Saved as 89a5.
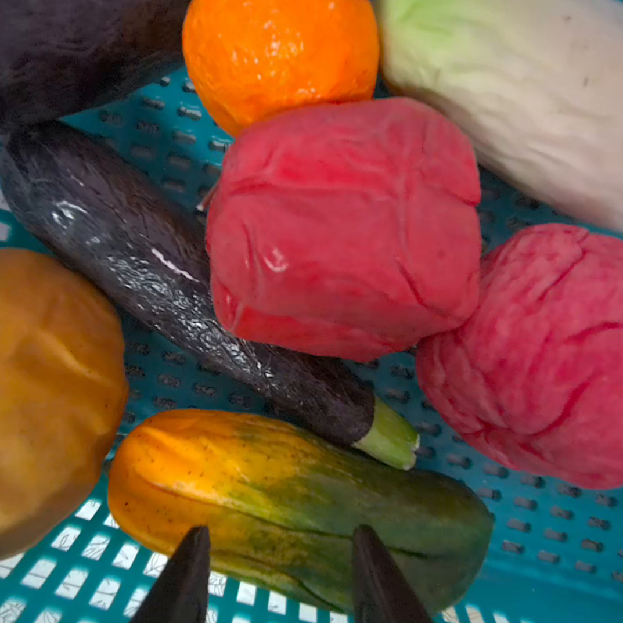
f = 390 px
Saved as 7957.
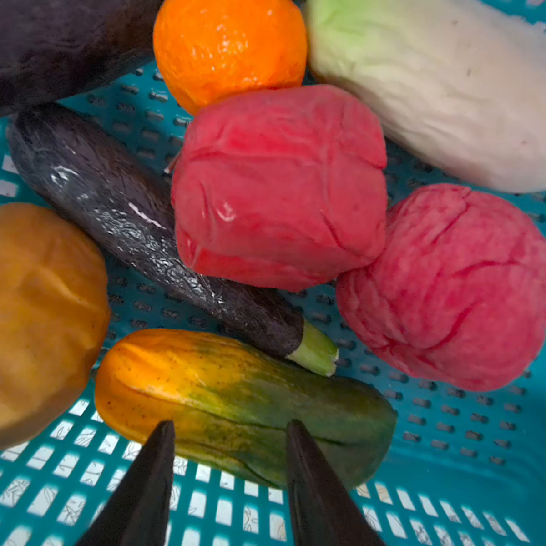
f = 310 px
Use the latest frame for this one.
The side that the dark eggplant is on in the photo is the left.
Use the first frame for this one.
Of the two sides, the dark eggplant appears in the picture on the left.
